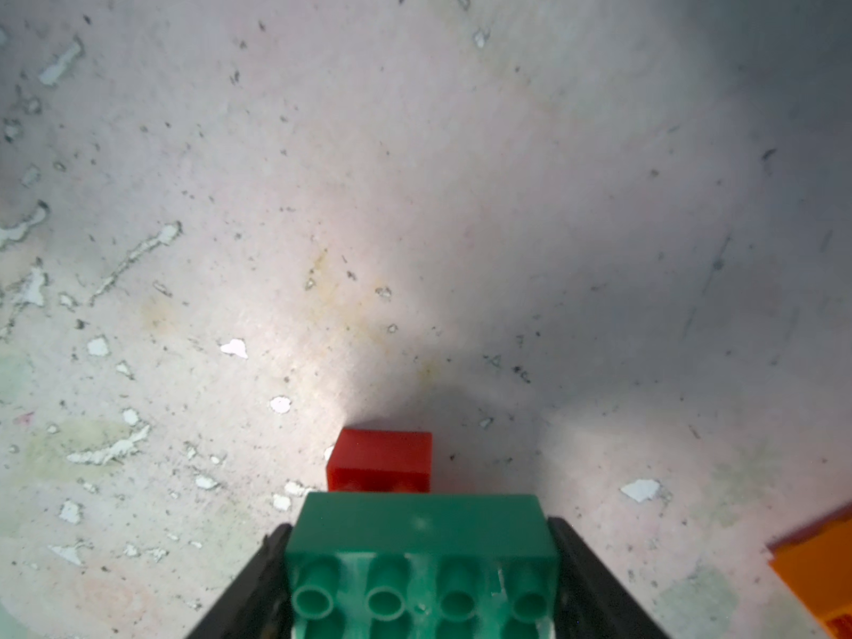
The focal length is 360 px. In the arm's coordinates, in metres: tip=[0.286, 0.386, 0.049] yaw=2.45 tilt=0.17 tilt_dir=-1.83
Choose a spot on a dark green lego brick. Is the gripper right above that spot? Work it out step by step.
Dark green lego brick: pixel (422, 552)
Where the gripper would land: (413, 533)
Offset right in the picture ≈ 0.002 m
Offset up in the picture ≈ 0.011 m, ignoring height (the point only appears below the landing spot because of the viewpoint)
Picture right, in the arm's axes = (cos(yaw), sin(yaw)) = (cos(2.45), sin(2.45)) = (-0.770, 0.638)
Picture up, in the arm's axes = (-sin(yaw), cos(yaw)) = (-0.638, -0.770)
Move = offset right * picture right + offset up * picture up = 0.002 * (-0.770, 0.638) + 0.011 * (-0.638, -0.770) = (-0.009, -0.007) m
New position = tip + move = (0.286, 0.386) + (-0.009, -0.007) = (0.277, 0.379) m
Length of the move = sqrt((-0.009)^2 + (-0.007)^2) = 0.011 m
Lined up (within 0.02 m)? 0.011 < 0.02, so yes
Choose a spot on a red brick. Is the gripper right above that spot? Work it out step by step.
Red brick: pixel (382, 459)
Where the gripper would land: (413, 533)
Offset right in the picture ≈ -0.012 m
Offset up in the picture ≈ 0.006 m
Picture right, in the arm's axes = (cos(yaw), sin(yaw)) = (cos(2.45), sin(2.45)) = (-0.770, 0.638)
Picture up, in the arm's axes = (-sin(yaw), cos(yaw)) = (-0.638, -0.770)
Move = offset right * picture right + offset up * picture up = -0.012 * (-0.770, 0.638) + 0.006 * (-0.638, -0.770) = (0.005, -0.012) m
New position = tip + move = (0.286, 0.386) + (0.005, -0.012) = (0.291, 0.374) m
Length of the move = sqrt(0.005^2 + (-0.012)^2) = 0.013 m
Lined up (within 0.02 m)? 0.013 < 0.02, so yes
